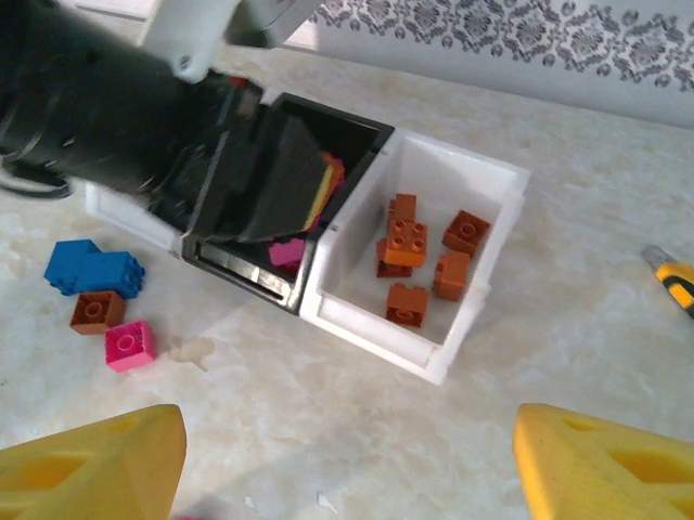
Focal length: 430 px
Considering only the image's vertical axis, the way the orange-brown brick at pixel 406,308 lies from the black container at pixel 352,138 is down.
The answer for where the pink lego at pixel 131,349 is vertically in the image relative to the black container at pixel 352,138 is down.
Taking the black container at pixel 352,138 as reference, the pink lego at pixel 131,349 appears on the left side in the photo.
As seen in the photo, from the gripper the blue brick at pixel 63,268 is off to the left.
